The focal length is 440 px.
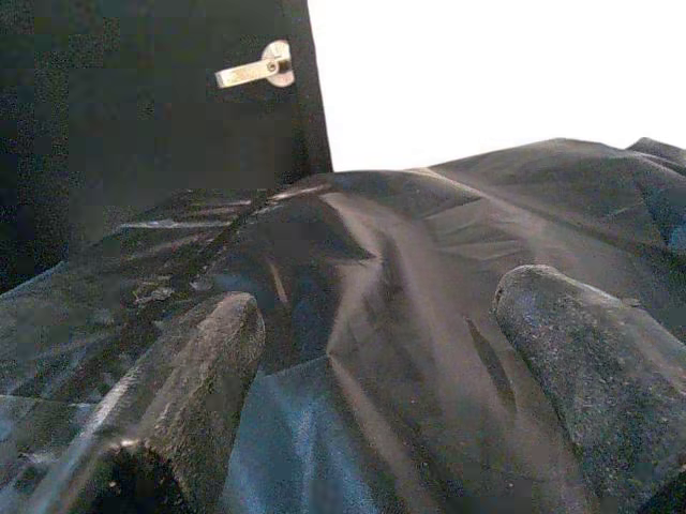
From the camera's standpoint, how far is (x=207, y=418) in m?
0.07

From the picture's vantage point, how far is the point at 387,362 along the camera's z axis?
16.4 centimetres

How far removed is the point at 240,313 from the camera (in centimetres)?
8.9

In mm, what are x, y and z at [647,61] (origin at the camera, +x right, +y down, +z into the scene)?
(345, -223, 499)

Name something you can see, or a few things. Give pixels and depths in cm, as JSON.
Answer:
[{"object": "white wall", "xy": [482, 75], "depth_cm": 55.2}, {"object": "metal handle", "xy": [255, 71], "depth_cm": 67.1}]

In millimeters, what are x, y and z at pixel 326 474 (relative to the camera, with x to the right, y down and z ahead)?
(-7, 64, 126)

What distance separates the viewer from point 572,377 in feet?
0.25

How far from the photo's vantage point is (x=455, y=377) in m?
0.16

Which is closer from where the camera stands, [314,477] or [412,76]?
[314,477]

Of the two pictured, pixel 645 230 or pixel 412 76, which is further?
pixel 412 76

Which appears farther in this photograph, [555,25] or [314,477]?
[555,25]

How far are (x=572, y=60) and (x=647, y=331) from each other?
1.825 ft

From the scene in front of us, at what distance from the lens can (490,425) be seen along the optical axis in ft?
0.46

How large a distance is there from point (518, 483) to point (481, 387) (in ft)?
0.11

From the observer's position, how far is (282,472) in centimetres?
12.9

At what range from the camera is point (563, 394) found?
0.256ft

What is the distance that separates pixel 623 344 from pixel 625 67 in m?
0.57

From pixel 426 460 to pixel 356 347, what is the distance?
0.169 ft
